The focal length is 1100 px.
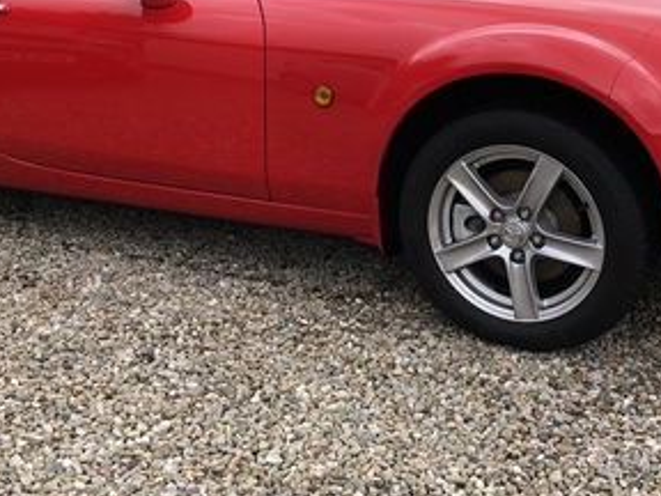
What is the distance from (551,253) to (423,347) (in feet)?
1.58

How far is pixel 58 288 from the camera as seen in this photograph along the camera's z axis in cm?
381

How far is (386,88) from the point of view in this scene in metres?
3.15

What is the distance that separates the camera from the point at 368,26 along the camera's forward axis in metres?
3.19

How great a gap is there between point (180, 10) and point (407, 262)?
1.08 m

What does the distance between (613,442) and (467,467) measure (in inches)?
15.4

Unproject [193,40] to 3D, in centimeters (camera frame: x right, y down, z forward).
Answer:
(-43, -65, 340)

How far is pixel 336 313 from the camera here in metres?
3.55

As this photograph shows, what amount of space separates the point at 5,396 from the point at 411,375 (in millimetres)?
1138

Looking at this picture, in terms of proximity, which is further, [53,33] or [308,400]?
[53,33]

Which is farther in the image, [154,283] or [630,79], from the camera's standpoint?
[154,283]

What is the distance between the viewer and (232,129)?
3.43 meters

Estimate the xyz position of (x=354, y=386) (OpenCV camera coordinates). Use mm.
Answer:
(67, 386, 3101)

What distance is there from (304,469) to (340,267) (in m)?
1.28

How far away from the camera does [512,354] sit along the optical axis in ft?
10.6

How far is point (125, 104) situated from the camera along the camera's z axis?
360 centimetres

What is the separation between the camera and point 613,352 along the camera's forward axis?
3.23m

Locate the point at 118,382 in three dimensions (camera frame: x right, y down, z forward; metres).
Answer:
(-0.60, 0.38, 3.16)

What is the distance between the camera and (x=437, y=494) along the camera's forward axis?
2.61 m

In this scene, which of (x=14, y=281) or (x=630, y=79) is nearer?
(x=630, y=79)

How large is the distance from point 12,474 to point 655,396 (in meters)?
1.68
